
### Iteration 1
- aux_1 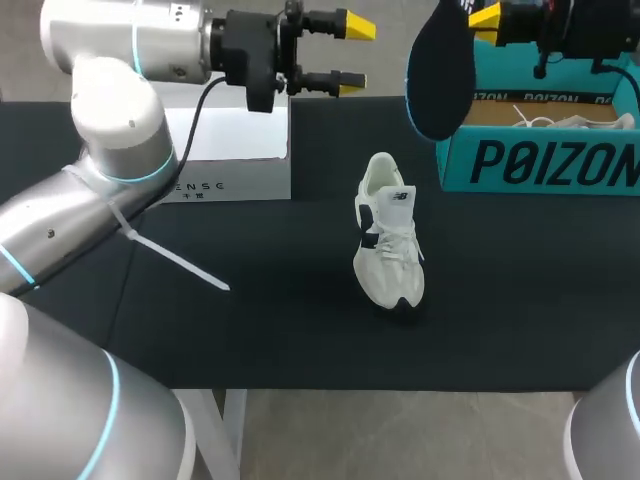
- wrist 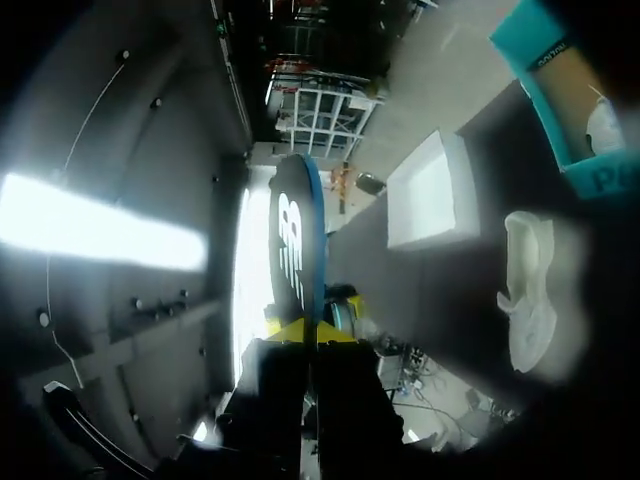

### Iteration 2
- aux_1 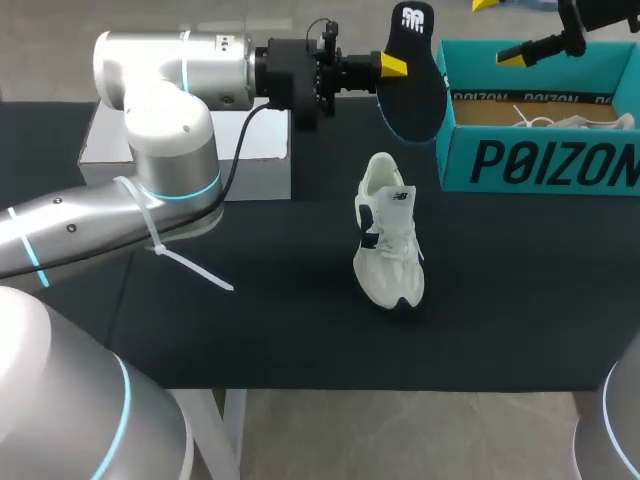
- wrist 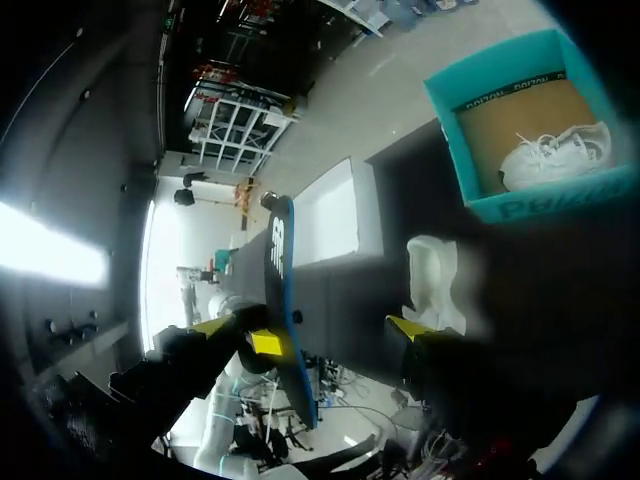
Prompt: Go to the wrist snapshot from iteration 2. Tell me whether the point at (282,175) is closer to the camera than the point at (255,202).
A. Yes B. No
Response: A.

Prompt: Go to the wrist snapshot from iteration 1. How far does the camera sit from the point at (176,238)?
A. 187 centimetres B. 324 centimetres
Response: B.

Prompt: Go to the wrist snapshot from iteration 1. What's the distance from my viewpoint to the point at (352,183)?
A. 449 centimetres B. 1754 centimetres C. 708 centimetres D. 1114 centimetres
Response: A.

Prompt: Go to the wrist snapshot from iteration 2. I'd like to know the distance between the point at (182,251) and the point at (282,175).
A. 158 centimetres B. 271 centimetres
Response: B.

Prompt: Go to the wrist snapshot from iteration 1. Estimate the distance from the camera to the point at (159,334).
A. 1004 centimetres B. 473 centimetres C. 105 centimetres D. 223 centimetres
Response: D.

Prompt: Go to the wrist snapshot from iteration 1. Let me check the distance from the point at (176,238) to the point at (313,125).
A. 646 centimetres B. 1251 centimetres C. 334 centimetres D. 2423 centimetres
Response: C.

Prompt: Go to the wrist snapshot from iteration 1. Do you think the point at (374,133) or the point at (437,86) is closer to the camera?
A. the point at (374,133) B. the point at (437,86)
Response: B.

